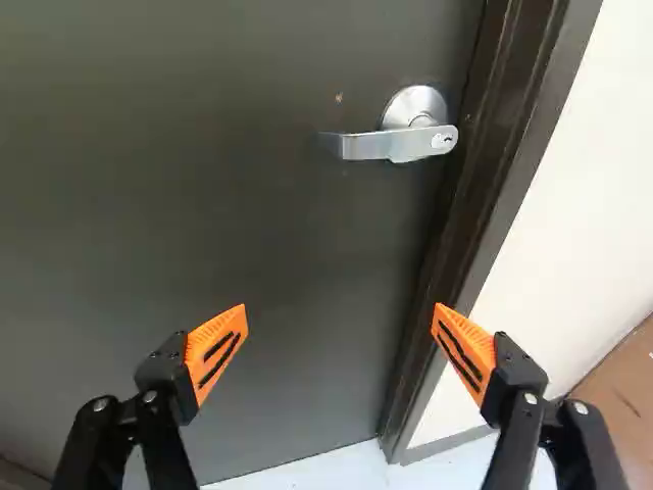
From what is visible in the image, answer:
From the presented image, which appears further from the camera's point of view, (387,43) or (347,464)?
(347,464)

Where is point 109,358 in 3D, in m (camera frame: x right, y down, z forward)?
(-0.371, 0.170, 0.392)

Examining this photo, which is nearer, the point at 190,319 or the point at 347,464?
the point at 190,319

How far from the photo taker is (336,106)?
0.27 m

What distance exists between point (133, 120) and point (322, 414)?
0.74 m

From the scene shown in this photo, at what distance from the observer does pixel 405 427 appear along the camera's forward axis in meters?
0.65

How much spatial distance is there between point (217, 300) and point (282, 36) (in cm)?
34.5

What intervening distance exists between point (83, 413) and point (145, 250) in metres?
0.27

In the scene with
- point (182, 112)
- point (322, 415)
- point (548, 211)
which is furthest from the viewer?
point (322, 415)

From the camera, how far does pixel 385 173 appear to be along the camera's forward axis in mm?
326

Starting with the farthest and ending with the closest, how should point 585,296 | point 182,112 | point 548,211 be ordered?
point 585,296 → point 548,211 → point 182,112

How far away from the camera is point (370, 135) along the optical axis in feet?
0.75

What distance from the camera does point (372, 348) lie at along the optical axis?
0.55m

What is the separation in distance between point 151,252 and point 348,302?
1.014 feet

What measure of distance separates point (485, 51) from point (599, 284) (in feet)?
1.75

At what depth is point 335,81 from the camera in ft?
0.85

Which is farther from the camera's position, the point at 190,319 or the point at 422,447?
the point at 422,447

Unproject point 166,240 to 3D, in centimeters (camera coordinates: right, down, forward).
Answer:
(-21.8, -1.9, 31.2)

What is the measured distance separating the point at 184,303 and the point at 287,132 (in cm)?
29.1

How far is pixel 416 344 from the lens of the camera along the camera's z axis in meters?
0.51

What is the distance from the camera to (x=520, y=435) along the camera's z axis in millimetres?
89

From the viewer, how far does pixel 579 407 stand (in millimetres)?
97

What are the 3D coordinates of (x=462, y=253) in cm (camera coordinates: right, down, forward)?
(18.2, -0.3, 34.8)
